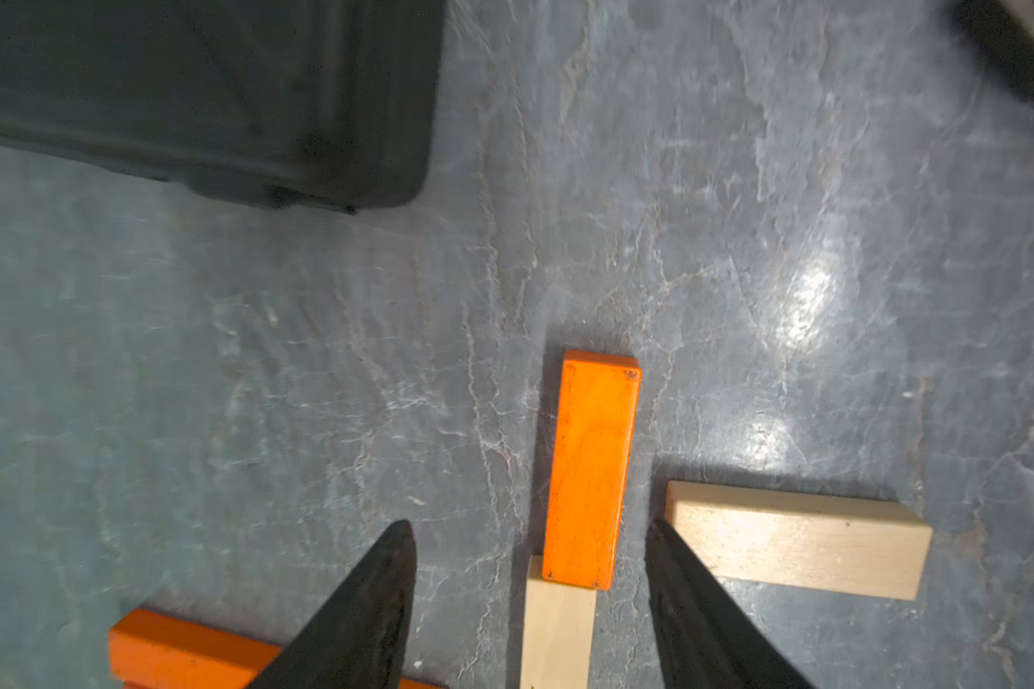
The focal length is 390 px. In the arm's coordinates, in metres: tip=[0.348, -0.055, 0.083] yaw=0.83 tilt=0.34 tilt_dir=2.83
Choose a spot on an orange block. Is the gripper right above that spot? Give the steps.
Orange block: pixel (591, 467)
Where the gripper would land: (556, 442)
Offset right in the picture ~ 0.013 m
Offset up in the picture ~ -0.010 m
Picture right, in the arm's axes = (cos(yaw), sin(yaw)) = (cos(0.83), sin(0.83)) = (0.675, 0.738)
Picture up, in the arm's axes = (-sin(yaw), cos(yaw)) = (-0.738, 0.675)
Move = offset right * picture right + offset up * picture up = 0.013 * (0.675, 0.738) + (-0.010) * (-0.738, 0.675) = (0.016, 0.003) m
Target = tip + move = (0.348, -0.055) + (0.016, 0.003) = (0.364, -0.052) m
Distance to move = sqrt(0.016**2 + 0.003**2) = 0.016 m
Lined up (within 0.02 m)? 0.016 < 0.02, so yes
